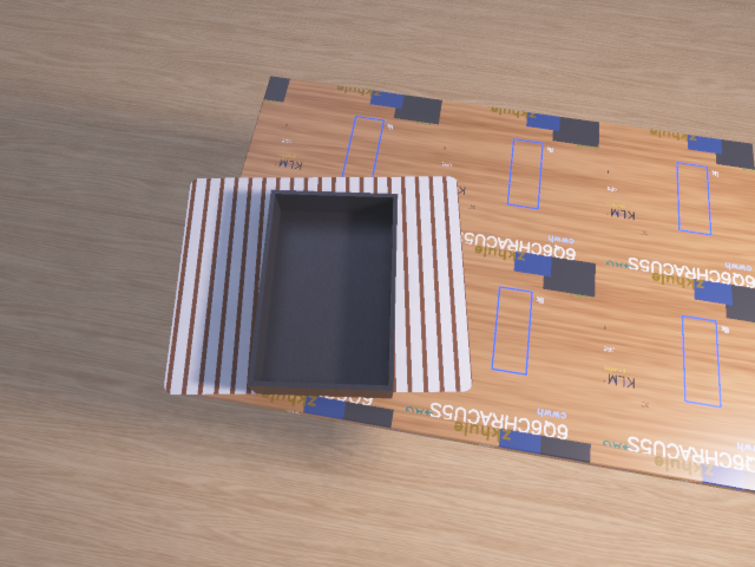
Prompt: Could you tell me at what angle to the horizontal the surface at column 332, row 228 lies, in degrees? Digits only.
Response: 0

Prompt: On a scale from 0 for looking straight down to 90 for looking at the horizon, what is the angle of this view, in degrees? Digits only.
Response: 22

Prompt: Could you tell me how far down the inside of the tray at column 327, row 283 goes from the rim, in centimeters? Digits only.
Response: 5.2

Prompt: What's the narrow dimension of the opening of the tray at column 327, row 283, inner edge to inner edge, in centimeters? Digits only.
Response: 17.6

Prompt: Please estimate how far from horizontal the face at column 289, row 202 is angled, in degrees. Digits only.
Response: 90

